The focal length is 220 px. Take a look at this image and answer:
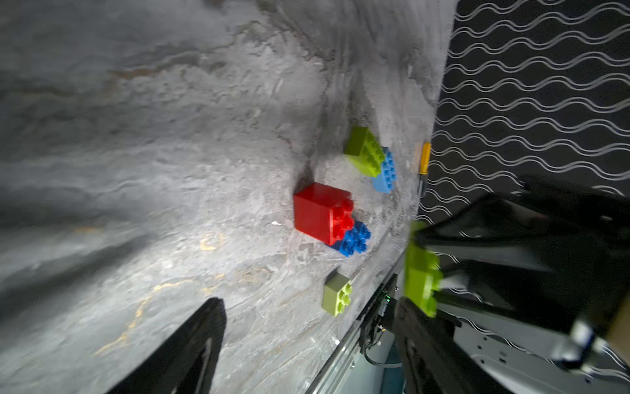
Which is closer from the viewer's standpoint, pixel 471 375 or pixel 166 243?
pixel 471 375

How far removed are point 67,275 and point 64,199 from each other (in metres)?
0.028

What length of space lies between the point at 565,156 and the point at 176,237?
2.504 feet

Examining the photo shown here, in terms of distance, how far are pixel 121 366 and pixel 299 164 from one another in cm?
14.9

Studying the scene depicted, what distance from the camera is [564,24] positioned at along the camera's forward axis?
483mm

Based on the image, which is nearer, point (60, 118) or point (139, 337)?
point (60, 118)

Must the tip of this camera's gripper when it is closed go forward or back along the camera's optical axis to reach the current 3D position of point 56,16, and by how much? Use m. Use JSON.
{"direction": "back", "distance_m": 0.025}

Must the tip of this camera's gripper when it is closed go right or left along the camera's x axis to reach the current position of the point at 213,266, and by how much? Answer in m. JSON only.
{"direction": "left", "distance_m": 0.060}

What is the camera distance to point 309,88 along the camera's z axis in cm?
17.3

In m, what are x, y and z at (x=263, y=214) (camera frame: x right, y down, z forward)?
(-0.034, 0.019, 0.162)

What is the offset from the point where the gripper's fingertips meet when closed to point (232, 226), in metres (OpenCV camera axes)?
(-0.050, -0.026, 0.046)

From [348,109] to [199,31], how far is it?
154 millimetres

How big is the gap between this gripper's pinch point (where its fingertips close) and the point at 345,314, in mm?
296

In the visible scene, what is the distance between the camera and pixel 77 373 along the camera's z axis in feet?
0.309

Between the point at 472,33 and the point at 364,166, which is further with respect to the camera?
the point at 472,33

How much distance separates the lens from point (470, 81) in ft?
1.952

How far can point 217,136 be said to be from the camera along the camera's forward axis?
122mm

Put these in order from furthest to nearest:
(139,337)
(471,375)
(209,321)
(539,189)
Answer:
(539,189) → (139,337) → (209,321) → (471,375)

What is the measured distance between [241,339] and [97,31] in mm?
189

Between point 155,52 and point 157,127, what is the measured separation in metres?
0.029

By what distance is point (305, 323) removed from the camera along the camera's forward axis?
0.248 metres

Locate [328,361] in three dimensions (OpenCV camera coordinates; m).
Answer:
(0.028, 0.252, 0.339)

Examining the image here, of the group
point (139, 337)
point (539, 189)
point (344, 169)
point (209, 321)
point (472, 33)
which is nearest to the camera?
point (209, 321)

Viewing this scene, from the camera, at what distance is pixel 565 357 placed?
128mm

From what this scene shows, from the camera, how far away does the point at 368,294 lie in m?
0.434

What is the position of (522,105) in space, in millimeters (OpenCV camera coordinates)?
(518, -185, 536)

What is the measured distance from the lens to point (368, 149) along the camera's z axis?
23.5cm
